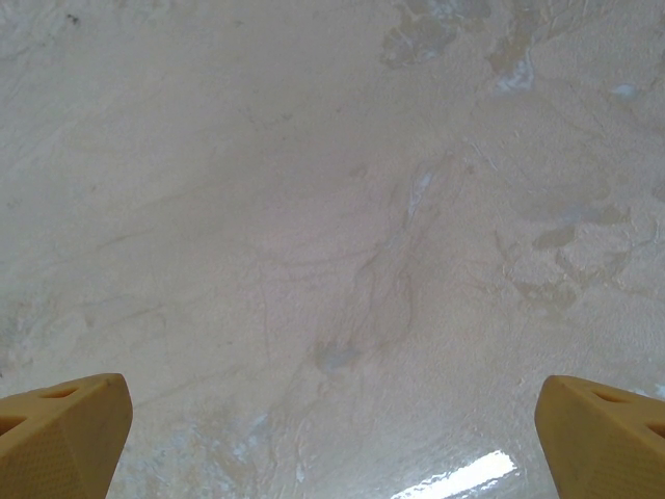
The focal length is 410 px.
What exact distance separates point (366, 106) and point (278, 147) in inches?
1.97

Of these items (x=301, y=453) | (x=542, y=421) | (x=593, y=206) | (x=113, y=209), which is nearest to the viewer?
(x=542, y=421)

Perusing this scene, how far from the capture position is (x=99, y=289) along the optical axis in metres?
0.235

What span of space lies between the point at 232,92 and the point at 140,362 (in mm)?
158

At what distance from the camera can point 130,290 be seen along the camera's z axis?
0.757 feet

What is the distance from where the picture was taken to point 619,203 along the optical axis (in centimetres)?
18.3

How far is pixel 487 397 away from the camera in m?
0.190

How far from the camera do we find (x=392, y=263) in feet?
0.663

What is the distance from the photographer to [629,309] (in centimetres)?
18.0

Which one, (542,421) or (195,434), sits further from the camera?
(195,434)

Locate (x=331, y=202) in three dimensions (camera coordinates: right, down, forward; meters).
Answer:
(0.001, -0.023, 0.210)

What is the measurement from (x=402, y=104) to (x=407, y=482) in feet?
0.608

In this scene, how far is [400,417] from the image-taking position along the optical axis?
19.8 cm

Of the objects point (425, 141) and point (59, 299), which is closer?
point (425, 141)

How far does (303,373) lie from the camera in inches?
8.20

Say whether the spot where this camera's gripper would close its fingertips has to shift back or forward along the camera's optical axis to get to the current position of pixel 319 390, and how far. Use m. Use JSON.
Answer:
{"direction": "forward", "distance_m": 0.112}

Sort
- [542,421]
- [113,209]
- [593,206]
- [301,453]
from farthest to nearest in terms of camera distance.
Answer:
[113,209]
[301,453]
[593,206]
[542,421]

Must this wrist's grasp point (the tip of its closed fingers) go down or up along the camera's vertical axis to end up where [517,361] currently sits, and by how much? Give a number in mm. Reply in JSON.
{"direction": "down", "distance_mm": 19}

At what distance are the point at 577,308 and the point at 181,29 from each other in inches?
10.01

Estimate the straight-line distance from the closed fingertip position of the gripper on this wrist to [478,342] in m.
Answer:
0.121

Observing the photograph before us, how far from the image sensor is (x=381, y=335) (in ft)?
0.661

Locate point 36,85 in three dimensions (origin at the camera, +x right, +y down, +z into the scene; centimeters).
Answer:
(-18.2, -10.0, 25.2)

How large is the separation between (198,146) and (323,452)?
0.575 feet

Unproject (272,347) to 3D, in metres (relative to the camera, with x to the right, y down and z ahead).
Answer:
(-0.030, 0.052, 0.212)

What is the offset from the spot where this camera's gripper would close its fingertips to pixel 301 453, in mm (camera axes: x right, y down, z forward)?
(-15, 71, 113)

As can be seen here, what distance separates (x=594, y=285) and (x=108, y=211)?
0.256 metres
